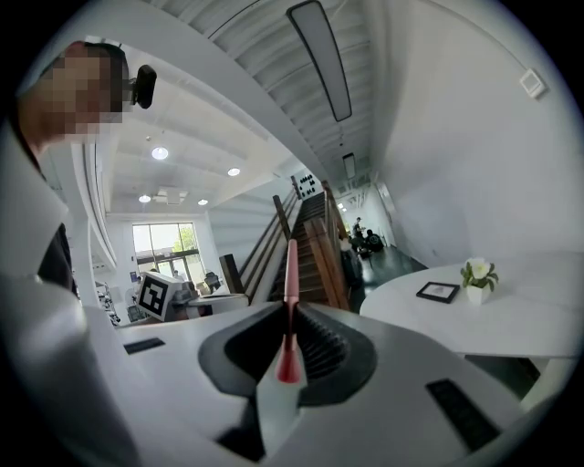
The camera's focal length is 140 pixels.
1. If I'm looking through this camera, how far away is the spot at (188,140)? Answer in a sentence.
The camera sees the spot at (188,140) at a depth of 11 feet.
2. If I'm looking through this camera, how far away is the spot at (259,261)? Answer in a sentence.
The camera sees the spot at (259,261) at a depth of 8 feet.
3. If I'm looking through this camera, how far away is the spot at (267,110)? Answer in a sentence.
The camera sees the spot at (267,110) at a depth of 4 feet.
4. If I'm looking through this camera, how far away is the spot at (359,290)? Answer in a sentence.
The camera sees the spot at (359,290) at a depth of 7 feet.
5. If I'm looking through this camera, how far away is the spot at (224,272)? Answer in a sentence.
The camera sees the spot at (224,272) at a depth of 6 feet.
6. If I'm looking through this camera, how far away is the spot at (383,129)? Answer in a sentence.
The camera sees the spot at (383,129) at a depth of 5 feet.
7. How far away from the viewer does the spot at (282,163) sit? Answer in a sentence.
As far as I can tell, the spot at (282,163) is 19 feet from the camera.
